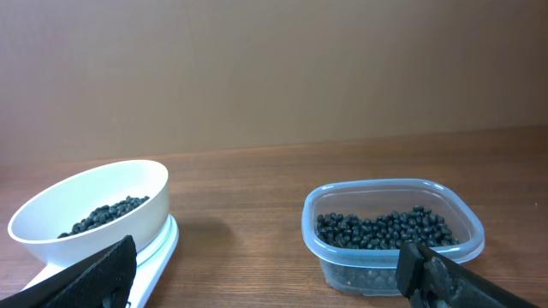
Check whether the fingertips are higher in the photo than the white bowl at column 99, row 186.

No

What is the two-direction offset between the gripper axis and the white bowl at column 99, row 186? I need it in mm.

248 mm left and 137 mm down

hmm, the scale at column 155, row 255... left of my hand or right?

Left

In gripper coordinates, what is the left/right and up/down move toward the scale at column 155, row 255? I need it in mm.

141 mm left and 179 mm down

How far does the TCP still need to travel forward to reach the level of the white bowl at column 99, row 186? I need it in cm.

27 cm

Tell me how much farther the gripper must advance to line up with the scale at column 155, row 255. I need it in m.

0.18 m

